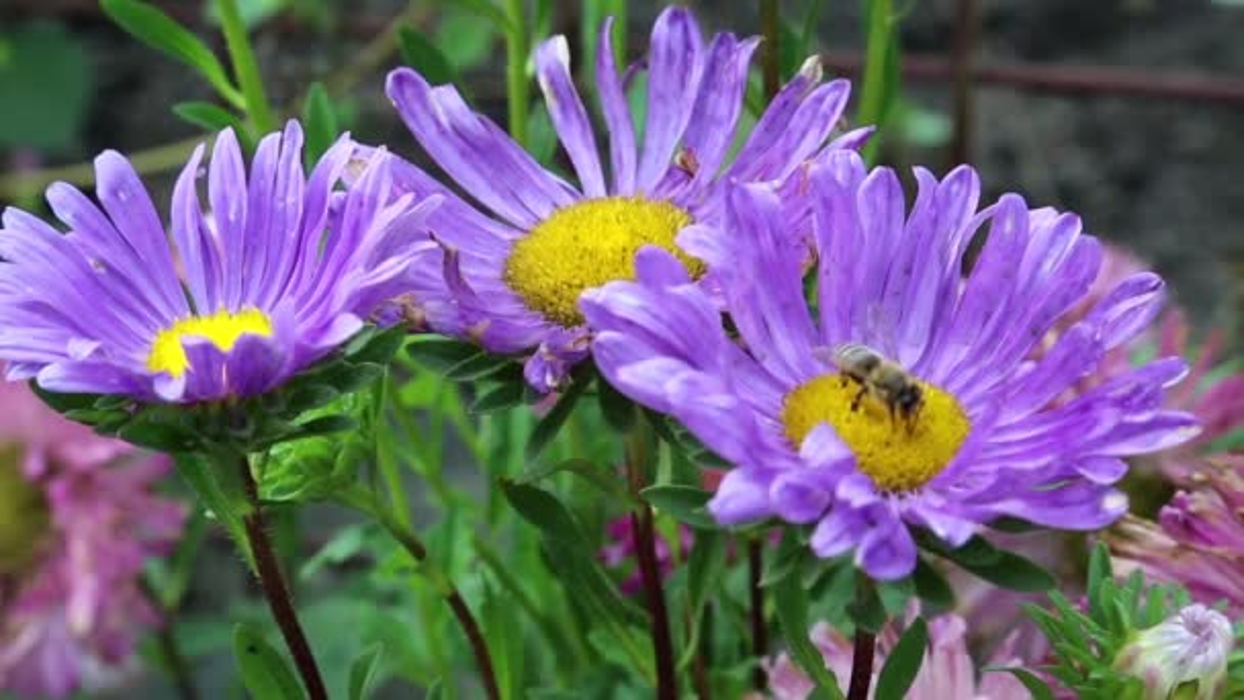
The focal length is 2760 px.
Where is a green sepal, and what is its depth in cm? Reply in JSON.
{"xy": [240, 414], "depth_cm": 30.4}
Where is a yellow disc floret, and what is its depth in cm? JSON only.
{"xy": [590, 250], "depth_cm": 33.3}
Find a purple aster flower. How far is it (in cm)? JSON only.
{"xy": [925, 342], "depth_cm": 33.1}
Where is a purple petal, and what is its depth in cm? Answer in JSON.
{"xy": [569, 113], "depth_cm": 35.5}
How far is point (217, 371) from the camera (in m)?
0.299
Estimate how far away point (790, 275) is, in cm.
31.6
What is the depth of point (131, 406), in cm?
31.0
